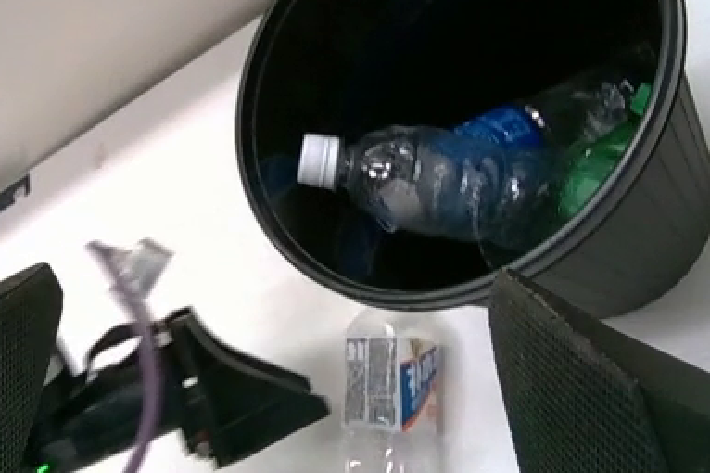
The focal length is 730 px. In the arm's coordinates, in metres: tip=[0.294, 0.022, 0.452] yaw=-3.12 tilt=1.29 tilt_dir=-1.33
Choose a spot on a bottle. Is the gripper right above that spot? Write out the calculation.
Bottle: at (390, 446)
Where the gripper would land: (694, 396)
Gap right in the image ≈ -0.205 m
Gap up in the image ≈ -0.032 m
Image right, in the arm's axes = (cos(yaw), sin(yaw)) = (cos(-3.12), sin(-3.12)) = (-1.000, -0.022)
Image up, in the arm's axes = (-sin(yaw), cos(yaw)) = (0.022, -1.000)
Move = gap right × image right + gap up × image up = -0.205 × (-1.000, -0.022) + (-0.032) × (0.022, -1.000) = (0.204, 0.037) m
Target = tip + move = (0.294, 0.022) + (0.204, 0.037) = (0.498, 0.059) m
Length of the move = √(0.204² + 0.037²) = 0.207 m
Lined up (within 0.02 m)? 0.207 ≥ 0.02, so no
